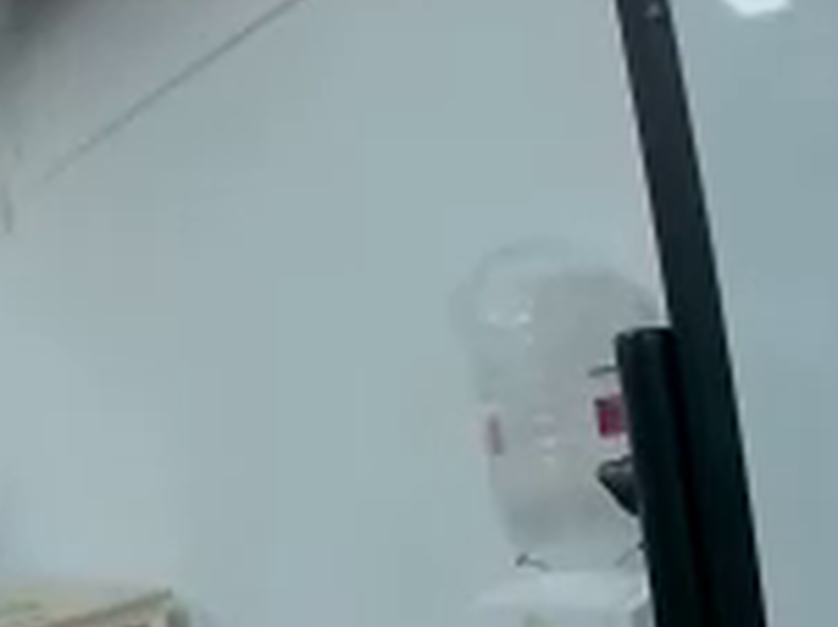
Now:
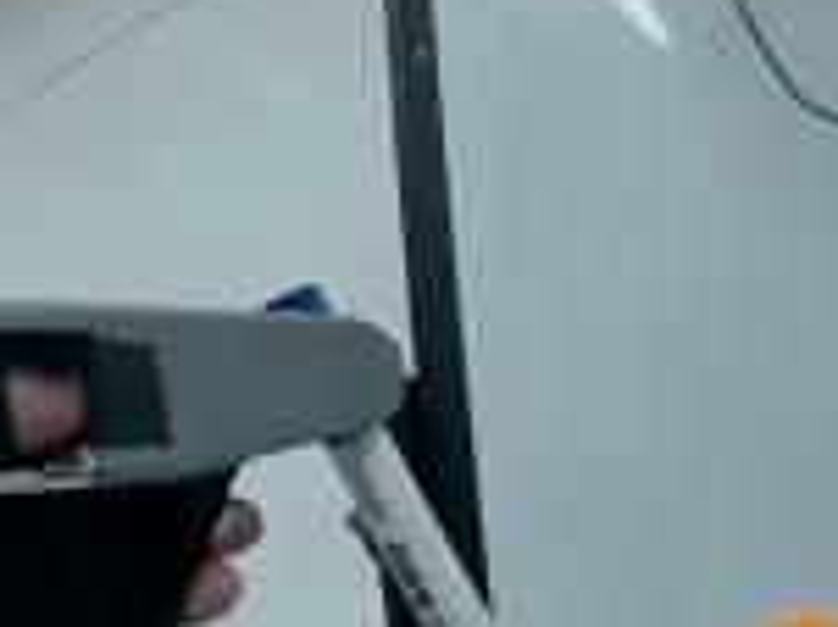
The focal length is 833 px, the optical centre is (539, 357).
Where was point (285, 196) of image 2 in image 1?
[403, 191]
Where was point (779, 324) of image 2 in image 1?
out of view
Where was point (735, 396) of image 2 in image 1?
out of view
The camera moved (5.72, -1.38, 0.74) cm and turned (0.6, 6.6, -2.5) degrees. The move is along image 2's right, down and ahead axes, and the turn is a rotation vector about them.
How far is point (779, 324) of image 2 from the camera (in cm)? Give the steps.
In image 1: out of view, so can't triangulate
Estimated depth ≈ 23.9 cm
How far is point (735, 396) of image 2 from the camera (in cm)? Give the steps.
In image 1: out of view, so can't triangulate
Estimated depth ≈ 24.5 cm
